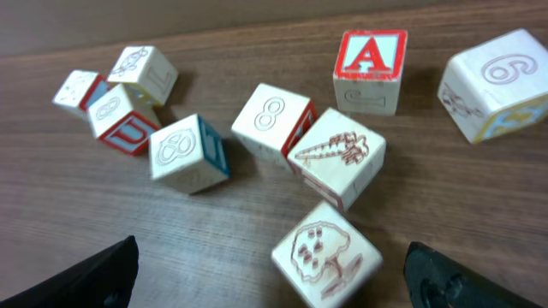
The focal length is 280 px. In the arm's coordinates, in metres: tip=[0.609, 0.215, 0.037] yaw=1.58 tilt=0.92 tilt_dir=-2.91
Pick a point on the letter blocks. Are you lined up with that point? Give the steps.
Letter blocks: pixel (337, 162)
Going straight down, the gripper lands at: (282, 259)
Offset right in the picture: about 0.024 m
Offset up in the picture: about 0.037 m
Picture right, in the arm's axes = (cos(yaw), sin(yaw)) = (cos(1.58), sin(1.58)) = (-0.009, 1.000)
Picture up, in the arm's axes = (-sin(yaw), cos(yaw)) = (-1.000, -0.009)
Move = offset right * picture right + offset up * picture up = 0.024 * (-0.009, 1.000) + 0.037 * (-1.000, -0.009) = (-0.037, 0.024) m
New position = tip + move = (0.609, 0.215) + (-0.037, 0.024) = (0.572, 0.239) m
Length of the move = sqrt((-0.037)^2 + 0.024^2) = 0.044 m
Lined up (within 0.02 m)? 0.044 >= 0.02, so no
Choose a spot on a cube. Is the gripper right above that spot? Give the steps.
Cube: pixel (369, 69)
Going straight down, the gripper lands at: (282, 259)
Offset right in the picture: about 0.044 m
Offset up in the picture: about 0.082 m
Picture right, in the arm's axes = (cos(yaw), sin(yaw)) = (cos(1.58), sin(1.58)) = (-0.009, 1.000)
Picture up, in the arm's axes = (-sin(yaw), cos(yaw)) = (-1.000, -0.009)
Move = offset right * picture right + offset up * picture up = 0.044 * (-0.009, 1.000) + 0.082 * (-1.000, -0.009) = (-0.082, 0.043) m
New position = tip + move = (0.609, 0.215) + (-0.082, 0.043) = (0.527, 0.258) m
Length of the move = sqrt((-0.082)^2 + 0.043^2) = 0.093 m
Lined up (within 0.02 m)? 0.093 >= 0.02, so no
